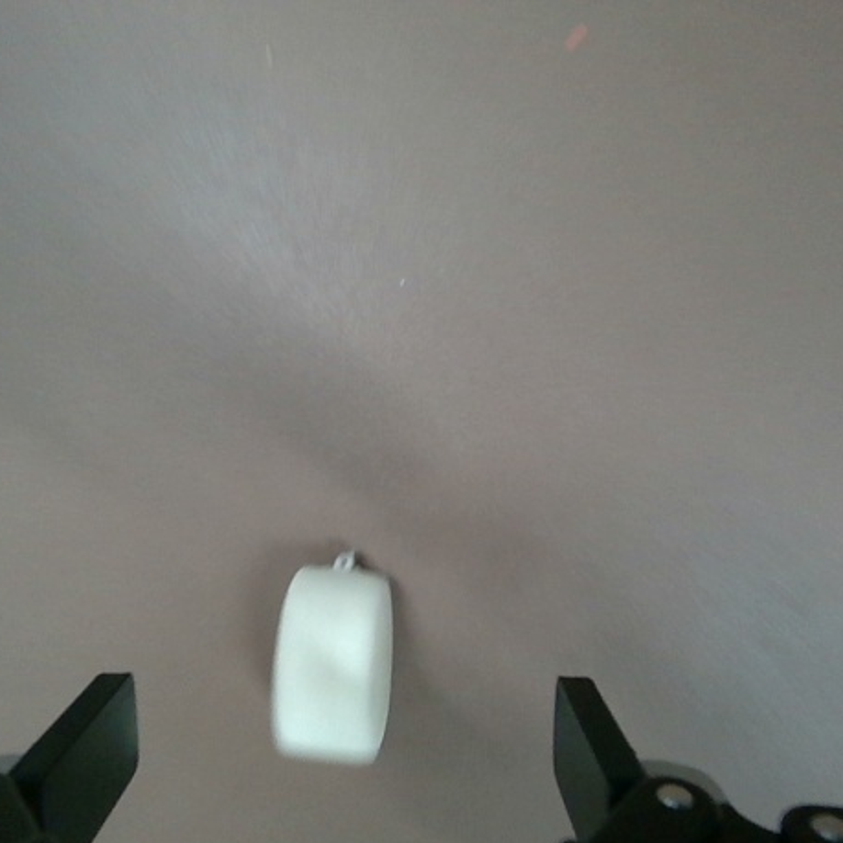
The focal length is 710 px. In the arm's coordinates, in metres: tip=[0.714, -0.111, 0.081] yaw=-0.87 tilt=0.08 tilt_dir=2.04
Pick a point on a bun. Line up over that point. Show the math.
Bun: at (335, 662)
Going straight down, the gripper lands at: (375, 625)
Error right in the picture: about -0.013 m
Error up in the picture: about -0.010 m
Picture right, in the arm's axes = (cos(yaw), sin(yaw)) = (cos(-0.87), sin(-0.87)) = (0.645, -0.764)
Picture up, in the arm's axes = (-sin(yaw), cos(yaw)) = (0.764, 0.645)
Move = error right * picture right + error up * picture up = -0.013 * (0.645, -0.764) + (-0.010) * (0.764, 0.645) = (-0.016, 0.003) m
Goal = tip + move = (0.714, -0.111) + (-0.016, 0.003) = (0.698, -0.108) m
Length of the move = sqrt((-0.016)^2 + 0.003^2) = 0.016 m
Lined up before the move (within 0.02 m)? 0.016 < 0.02, so yes
